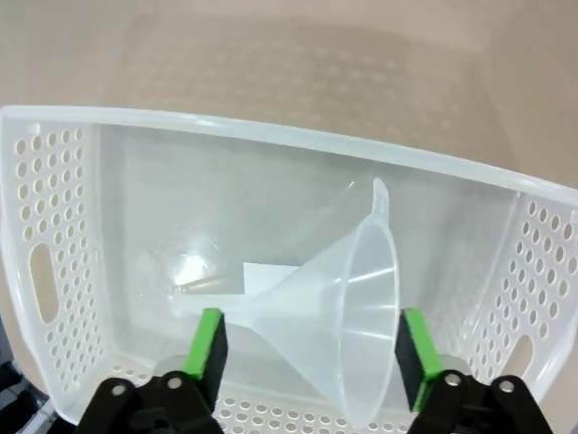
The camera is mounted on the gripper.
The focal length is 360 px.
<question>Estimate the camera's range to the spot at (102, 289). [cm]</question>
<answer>about 24.2 centimetres</answer>
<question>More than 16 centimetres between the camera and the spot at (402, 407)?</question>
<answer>yes</answer>
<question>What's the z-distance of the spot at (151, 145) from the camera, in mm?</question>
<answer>about 204 millimetres</answer>
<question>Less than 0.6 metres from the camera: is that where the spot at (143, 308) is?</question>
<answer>yes</answer>
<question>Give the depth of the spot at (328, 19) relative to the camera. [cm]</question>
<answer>about 16.9 centimetres</answer>
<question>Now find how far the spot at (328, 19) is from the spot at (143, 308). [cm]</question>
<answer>about 22.0 centimetres</answer>
